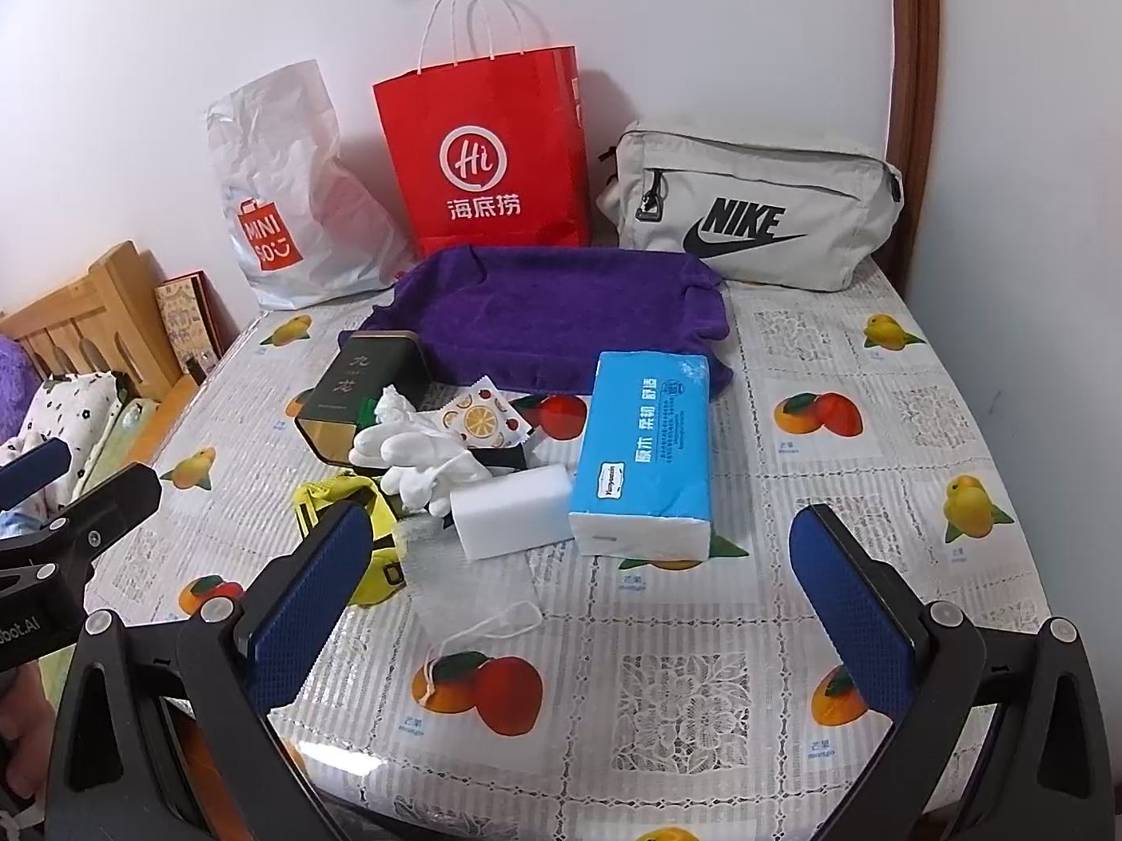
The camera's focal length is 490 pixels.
The purple towel seen at x=520, y=316 is fixed. To meet it, should the blue tissue pack go farther from the camera or closer to the camera? Reply with one of those two words.
farther
versus the purple towel seen at x=520, y=316, is the white sponge block seen at x=515, y=511 farther or closer in camera depth?
closer
Which side of the image would the blue tissue pack move toward on its way to the white drawstring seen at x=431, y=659, the left or the right?
left
Is a gripper opening of 10 cm too small to fit around the white sponge block seen at x=515, y=511? Yes or no?
no
Which way, closer to the camera or farther from it, must the purple towel seen at x=520, y=316 be carried to arrive at the white drawstring?
closer
Which way along the image's horizontal axis does the blue tissue pack need to go to meet the yellow pouch? Reply with left or right.
left
